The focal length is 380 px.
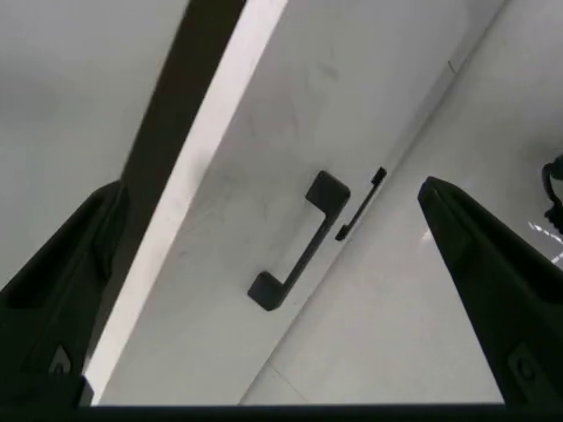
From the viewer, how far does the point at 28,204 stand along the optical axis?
139 millimetres

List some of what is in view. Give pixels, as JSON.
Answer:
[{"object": "handle", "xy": [312, 250]}]

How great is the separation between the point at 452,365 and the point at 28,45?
657 mm

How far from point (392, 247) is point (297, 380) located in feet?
1.05

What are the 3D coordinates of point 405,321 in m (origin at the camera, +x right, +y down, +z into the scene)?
(0.197, 0.178, 0.631)

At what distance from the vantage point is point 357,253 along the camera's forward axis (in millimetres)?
654

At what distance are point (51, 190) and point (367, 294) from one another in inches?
23.08

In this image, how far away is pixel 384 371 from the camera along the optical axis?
25.82 inches

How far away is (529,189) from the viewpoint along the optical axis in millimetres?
549

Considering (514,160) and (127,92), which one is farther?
(514,160)

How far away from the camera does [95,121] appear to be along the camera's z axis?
0.14m

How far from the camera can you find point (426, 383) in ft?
2.04

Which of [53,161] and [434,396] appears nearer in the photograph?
[53,161]

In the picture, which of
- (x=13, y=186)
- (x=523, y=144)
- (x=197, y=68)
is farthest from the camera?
(x=523, y=144)

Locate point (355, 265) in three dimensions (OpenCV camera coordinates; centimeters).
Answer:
(12.5, 9.3, 66.7)

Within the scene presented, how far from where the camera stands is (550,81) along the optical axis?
21.13 inches

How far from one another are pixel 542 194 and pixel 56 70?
0.59 metres

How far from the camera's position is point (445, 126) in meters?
0.58
